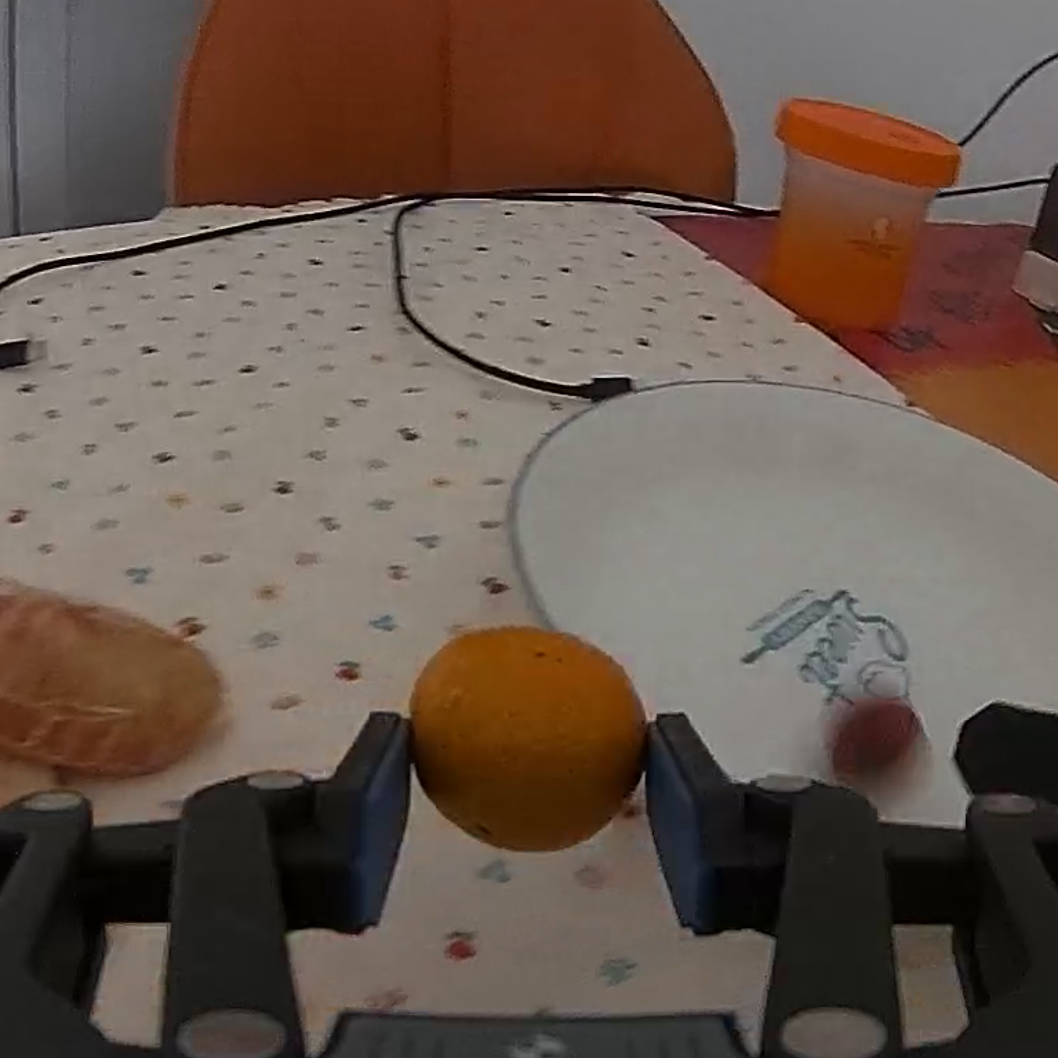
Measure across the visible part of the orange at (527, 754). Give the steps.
Actual size ≈ 3.2 cm
Edge pixels: (527, 626), (527, 851)
Size in pixels = 851 - 626 = 225 px
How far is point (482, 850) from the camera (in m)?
0.221
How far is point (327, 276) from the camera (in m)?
0.483
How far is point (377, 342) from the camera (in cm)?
42.1
